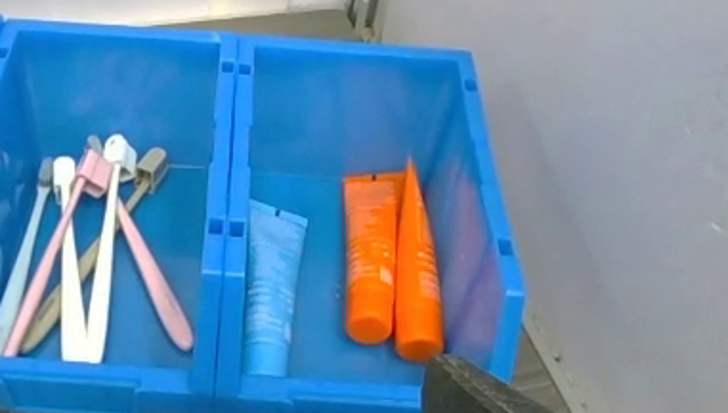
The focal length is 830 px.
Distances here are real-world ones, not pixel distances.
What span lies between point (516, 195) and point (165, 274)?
260 mm

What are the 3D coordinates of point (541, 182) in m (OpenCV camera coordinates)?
(0.117, -0.015, 0.593)

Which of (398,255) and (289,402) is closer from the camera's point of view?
(289,402)

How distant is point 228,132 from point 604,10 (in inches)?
9.01

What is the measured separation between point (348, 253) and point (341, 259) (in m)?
0.016

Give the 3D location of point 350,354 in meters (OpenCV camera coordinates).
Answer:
(-0.010, 0.092, 0.514)

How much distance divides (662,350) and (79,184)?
37.2 centimetres

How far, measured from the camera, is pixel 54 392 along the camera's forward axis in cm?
41.0

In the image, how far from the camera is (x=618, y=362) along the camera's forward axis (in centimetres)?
53.6

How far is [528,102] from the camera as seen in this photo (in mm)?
599

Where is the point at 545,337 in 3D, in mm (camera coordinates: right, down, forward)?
(124, 93, 603)

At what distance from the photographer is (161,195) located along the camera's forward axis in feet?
1.884

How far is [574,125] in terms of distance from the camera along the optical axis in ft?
1.823

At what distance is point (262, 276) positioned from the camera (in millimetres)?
505

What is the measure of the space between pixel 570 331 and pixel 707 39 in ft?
0.689

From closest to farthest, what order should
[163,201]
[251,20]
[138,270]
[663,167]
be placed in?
[663,167] → [138,270] → [163,201] → [251,20]

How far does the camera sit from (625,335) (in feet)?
1.728

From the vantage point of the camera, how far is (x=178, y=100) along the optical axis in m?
0.556

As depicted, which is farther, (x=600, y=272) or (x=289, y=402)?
(x=600, y=272)

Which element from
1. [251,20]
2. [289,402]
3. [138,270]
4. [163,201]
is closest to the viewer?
[289,402]

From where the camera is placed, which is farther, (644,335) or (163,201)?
(163,201)

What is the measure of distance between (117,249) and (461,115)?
23.6 centimetres

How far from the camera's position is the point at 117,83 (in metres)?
0.543
